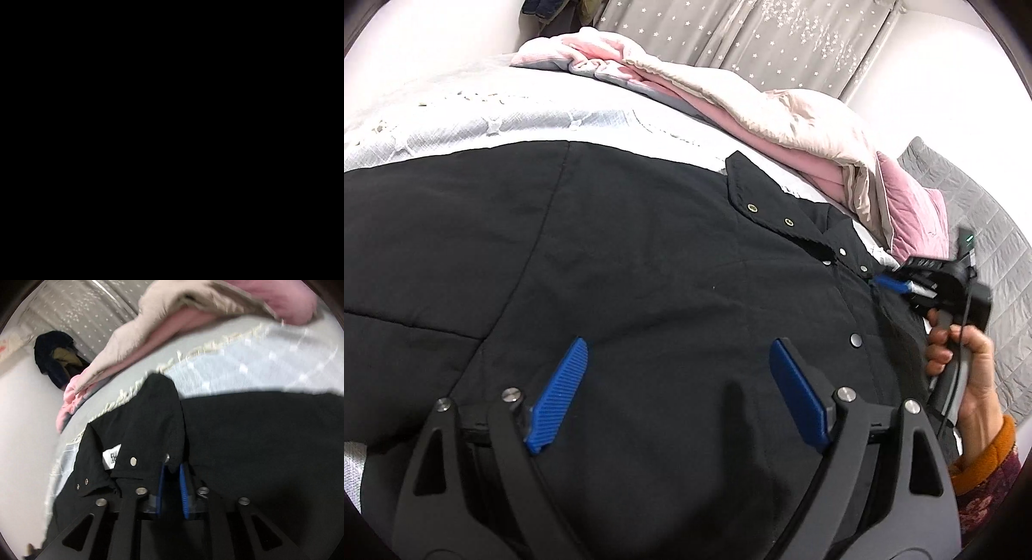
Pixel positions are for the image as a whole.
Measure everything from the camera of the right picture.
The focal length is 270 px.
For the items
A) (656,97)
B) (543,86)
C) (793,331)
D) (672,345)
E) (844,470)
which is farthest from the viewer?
(656,97)

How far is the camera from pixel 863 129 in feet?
2.21

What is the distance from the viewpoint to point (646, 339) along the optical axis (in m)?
0.12

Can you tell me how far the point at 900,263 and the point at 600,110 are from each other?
801 mm

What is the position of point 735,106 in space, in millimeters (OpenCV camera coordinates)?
(133, -400, 525)

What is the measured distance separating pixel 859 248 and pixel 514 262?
40.7 cm

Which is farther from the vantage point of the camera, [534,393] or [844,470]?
[534,393]

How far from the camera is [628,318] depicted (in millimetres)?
123

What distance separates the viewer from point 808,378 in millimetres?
79

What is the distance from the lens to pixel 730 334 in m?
0.14

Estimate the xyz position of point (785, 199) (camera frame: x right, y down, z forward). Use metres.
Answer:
(0.131, -0.094, 0.300)

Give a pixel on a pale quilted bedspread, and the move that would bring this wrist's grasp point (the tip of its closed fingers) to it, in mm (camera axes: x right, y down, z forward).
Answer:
(516, 124), offset (-170, -193, 73)

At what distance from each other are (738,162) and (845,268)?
0.19m

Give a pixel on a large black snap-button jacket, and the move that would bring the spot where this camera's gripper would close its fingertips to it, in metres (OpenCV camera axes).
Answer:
(623, 267), offset (-0.030, -0.040, 0.010)

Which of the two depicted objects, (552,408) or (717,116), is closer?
(552,408)

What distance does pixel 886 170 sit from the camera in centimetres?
56.5

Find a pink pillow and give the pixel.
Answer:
(911,207)

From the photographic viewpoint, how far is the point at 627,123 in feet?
1.04

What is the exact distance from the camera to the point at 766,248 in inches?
8.47

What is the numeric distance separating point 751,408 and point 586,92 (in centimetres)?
55.4
